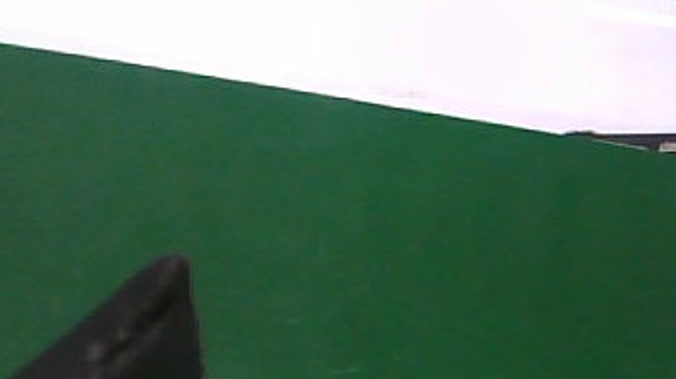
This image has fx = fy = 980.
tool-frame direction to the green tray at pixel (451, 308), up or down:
down
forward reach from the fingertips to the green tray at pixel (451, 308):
19 centimeters
